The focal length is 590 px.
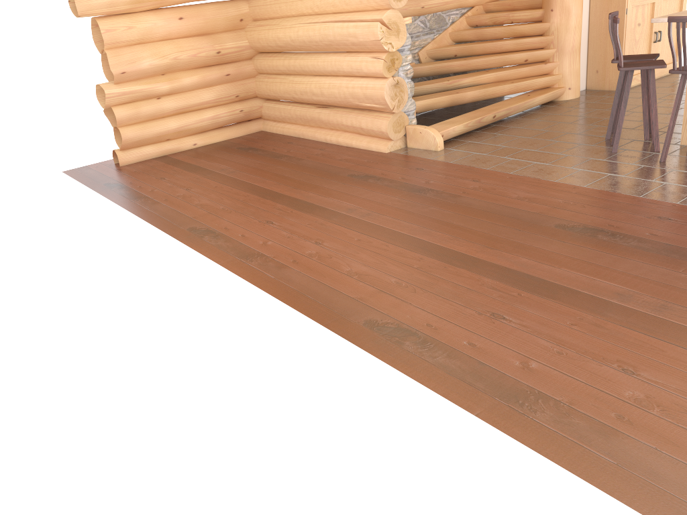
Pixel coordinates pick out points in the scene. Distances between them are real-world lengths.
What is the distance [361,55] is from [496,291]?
444 cm

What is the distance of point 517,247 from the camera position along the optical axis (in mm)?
4371

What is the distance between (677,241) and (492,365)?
6.56ft

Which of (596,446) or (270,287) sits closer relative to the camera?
(596,446)

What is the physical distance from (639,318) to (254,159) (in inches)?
221

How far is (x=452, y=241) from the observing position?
15.2 feet

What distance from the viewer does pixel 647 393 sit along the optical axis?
2.74 meters

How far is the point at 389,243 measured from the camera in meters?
4.73

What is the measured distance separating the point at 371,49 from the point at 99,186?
381 centimetres

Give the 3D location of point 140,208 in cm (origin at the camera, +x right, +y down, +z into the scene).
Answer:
(-220, -54, 646)

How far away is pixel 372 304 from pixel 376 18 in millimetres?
4229

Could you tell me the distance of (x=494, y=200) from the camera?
5329 millimetres

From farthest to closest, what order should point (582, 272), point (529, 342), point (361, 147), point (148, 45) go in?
point (148, 45) → point (361, 147) → point (582, 272) → point (529, 342)

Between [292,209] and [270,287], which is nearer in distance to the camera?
[270,287]

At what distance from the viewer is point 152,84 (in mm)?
8408

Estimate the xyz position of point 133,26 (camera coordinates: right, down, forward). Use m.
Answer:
(-2.86, -3.14, 8.09)

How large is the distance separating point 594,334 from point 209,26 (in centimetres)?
747

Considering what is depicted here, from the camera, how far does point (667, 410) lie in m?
2.63

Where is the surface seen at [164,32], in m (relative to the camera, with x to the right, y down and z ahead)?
(-2.51, -3.16, 8.36)

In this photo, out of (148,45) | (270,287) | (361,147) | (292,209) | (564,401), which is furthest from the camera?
(148,45)

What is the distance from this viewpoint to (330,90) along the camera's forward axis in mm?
7844

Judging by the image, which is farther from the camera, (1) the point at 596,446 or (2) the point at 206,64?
(2) the point at 206,64

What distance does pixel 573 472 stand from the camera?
7.78ft
